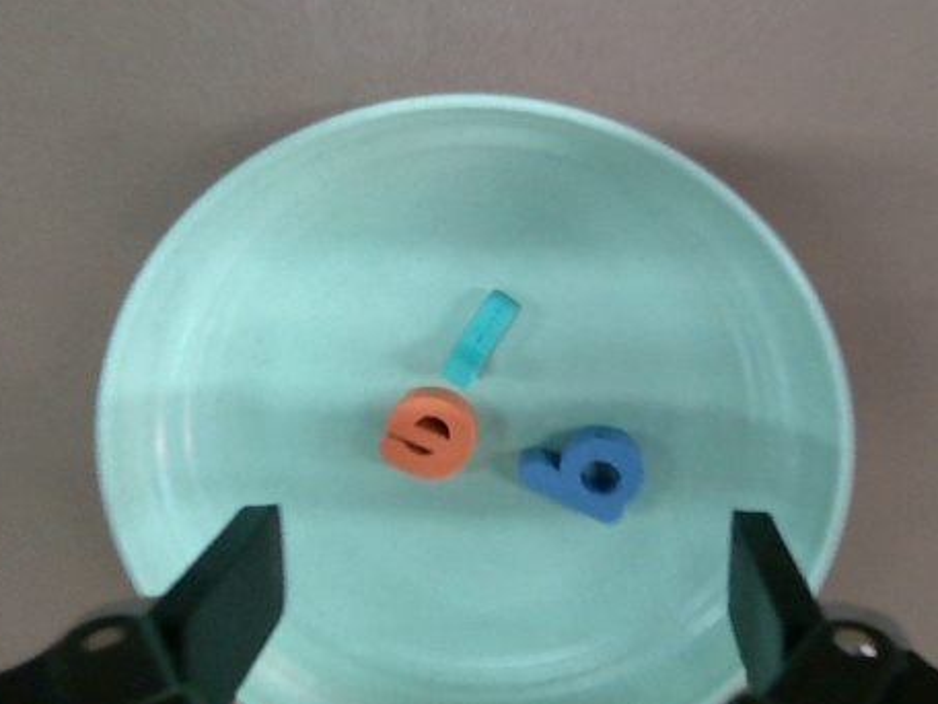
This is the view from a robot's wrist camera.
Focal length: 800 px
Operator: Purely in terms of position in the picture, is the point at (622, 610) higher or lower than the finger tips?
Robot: lower
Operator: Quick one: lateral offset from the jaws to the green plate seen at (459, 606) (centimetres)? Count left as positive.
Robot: +2.1
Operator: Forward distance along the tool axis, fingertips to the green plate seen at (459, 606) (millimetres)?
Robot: 73
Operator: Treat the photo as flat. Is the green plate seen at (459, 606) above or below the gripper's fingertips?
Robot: below
